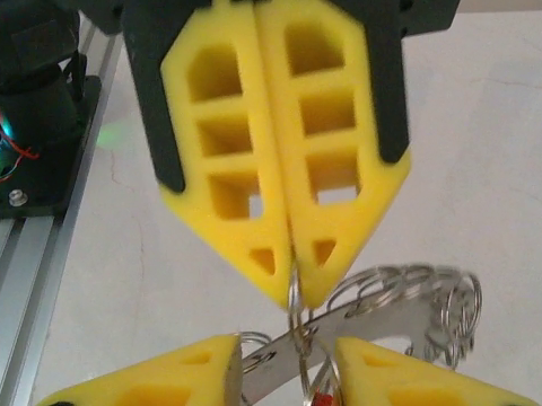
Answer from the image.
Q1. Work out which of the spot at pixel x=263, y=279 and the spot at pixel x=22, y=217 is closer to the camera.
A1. the spot at pixel x=263, y=279

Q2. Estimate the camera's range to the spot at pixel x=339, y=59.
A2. approximately 8.6 centimetres

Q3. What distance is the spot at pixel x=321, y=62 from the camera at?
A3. approximately 8.9 centimetres

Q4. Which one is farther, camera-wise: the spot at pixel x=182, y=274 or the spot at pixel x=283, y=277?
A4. the spot at pixel x=182, y=274

